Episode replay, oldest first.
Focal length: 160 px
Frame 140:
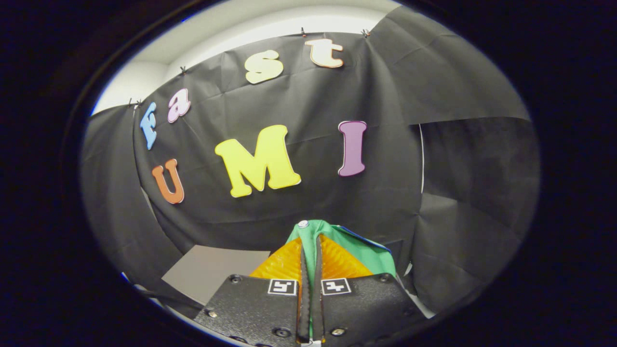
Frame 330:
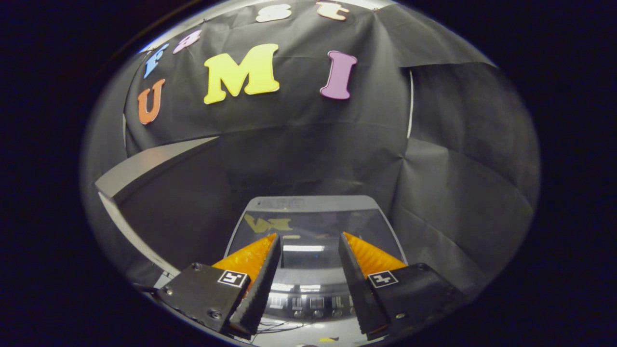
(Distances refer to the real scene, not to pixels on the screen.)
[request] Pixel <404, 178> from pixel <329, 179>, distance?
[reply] 39.9 centimetres
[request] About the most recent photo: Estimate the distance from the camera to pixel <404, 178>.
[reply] 63.7 centimetres
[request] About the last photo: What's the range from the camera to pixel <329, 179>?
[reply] 85.3 centimetres
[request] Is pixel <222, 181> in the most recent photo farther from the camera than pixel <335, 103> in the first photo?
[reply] nope
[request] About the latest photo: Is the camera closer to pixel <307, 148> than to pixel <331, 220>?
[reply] nope
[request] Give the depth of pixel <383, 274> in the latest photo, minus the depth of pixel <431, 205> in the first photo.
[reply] -52.2 centimetres
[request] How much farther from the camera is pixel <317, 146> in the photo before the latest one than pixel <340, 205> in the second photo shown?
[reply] 30.4 centimetres
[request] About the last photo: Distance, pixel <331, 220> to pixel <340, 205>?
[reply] 5.0 centimetres
